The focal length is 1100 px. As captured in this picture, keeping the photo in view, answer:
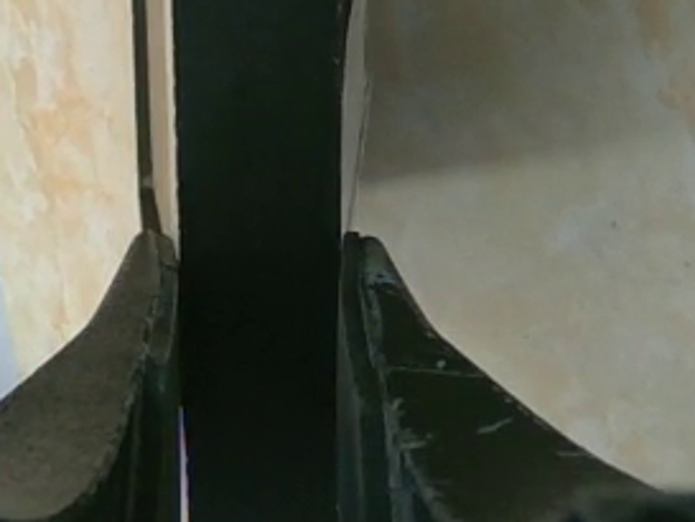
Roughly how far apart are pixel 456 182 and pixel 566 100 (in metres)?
0.052

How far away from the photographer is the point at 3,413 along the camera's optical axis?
8.9 centimetres

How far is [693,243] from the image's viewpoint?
0.311m

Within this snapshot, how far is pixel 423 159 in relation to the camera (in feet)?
1.219

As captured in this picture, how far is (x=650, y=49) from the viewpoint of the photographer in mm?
303

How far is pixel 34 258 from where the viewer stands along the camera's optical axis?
584mm

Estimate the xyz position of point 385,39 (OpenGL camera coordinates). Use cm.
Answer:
(1.2, 7.5, -36.9)

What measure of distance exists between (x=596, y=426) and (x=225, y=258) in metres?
0.241

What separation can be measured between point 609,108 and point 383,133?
9.0 cm

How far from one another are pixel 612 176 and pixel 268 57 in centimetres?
21.5

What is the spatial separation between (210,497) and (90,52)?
396 millimetres

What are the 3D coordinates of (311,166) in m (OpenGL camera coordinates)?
(-0.004, 0.011, -0.130)

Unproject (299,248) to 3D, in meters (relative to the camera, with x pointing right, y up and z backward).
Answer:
(-0.006, 0.002, -0.133)

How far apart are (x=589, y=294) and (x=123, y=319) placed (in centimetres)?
24.5

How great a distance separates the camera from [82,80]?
511 millimetres

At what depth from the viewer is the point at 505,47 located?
1.105ft

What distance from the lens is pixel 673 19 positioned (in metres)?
0.296

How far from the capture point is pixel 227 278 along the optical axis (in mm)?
132
